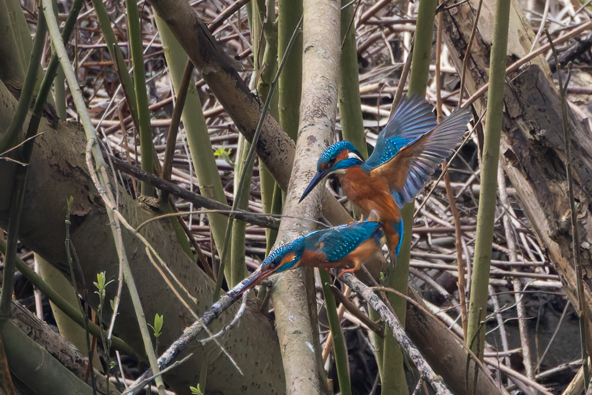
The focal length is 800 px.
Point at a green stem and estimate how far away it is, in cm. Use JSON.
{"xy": [249, 160], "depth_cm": 68.7}
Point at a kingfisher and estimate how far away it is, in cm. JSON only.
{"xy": [393, 163], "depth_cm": 68.1}
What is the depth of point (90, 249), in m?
0.754
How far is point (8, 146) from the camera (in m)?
0.665
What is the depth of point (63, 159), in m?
0.733
